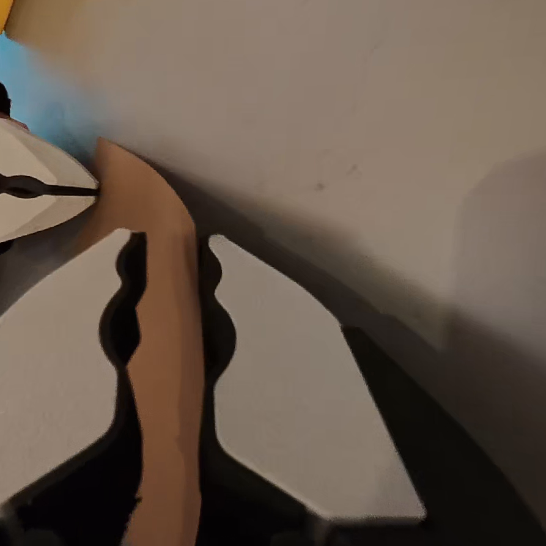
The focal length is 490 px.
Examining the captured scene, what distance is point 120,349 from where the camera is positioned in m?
0.094

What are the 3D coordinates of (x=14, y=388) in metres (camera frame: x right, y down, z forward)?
(-0.042, 0.019, 0.072)

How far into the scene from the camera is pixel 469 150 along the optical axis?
0.117 metres

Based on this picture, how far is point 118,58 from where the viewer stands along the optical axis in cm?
22.9

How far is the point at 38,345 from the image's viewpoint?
80 millimetres

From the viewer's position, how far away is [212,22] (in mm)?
181

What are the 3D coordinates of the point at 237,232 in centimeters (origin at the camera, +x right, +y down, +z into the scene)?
(-1.4, -1.3, 16.6)

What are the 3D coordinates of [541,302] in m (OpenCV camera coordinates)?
(0.049, 0.006, 0.107)

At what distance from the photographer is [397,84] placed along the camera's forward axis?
12.9cm

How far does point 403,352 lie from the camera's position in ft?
0.409

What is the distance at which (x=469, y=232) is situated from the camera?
0.116 metres

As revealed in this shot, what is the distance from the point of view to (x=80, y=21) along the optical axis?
0.265m
